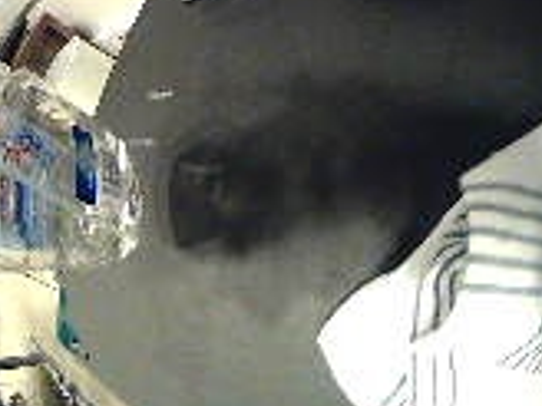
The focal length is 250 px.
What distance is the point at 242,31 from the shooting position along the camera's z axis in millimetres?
251

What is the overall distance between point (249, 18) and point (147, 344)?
1.289 feet

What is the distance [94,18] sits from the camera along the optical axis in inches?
26.31

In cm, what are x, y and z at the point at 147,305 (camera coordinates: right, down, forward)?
(-12.6, 11.0, 23.1)

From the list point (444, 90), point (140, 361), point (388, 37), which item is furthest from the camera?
point (140, 361)

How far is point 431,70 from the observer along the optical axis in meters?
0.179

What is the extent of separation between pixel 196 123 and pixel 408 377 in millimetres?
274

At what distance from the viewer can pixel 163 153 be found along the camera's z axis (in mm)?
256

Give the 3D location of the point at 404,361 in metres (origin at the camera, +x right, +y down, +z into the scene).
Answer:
(0.076, 0.088, 0.117)

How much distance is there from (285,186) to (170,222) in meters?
0.122

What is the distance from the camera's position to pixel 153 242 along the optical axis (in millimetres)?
240

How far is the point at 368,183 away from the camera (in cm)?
18.5

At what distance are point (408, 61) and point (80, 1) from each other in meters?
1.106

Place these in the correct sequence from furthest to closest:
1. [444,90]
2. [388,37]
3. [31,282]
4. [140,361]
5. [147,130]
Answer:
1. [31,282]
2. [147,130]
3. [140,361]
4. [388,37]
5. [444,90]

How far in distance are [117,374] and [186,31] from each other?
462 millimetres

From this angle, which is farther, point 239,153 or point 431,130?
point 239,153

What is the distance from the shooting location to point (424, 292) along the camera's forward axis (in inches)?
4.17

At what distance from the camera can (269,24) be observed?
0.241 metres

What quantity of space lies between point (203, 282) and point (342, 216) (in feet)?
0.435

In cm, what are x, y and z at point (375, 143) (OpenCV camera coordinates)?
(8.3, -4.5, 18.7)

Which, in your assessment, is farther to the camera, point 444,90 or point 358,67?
point 358,67

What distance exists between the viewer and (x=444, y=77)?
0.572ft
